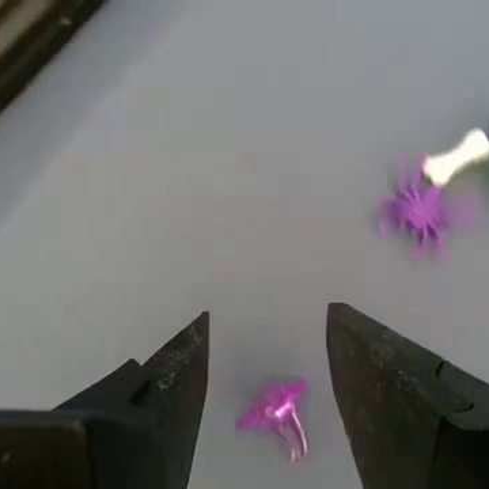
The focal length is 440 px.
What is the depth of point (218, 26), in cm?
16.3
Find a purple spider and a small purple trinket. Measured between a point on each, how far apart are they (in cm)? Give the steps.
Purple spider: pixel (413, 209), depth ≈ 14.4 cm
Small purple trinket: pixel (272, 413), depth ≈ 13.1 cm
Offset across the image ≈ 7.8 cm
Depth offset = 14.4 − 13.1 = 1.3 cm
Distance = √(offset across the image² + depth offset²) = √(7.8² + 1.3²) = 7.9 cm
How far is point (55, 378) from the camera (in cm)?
13.3
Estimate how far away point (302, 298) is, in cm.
14.0
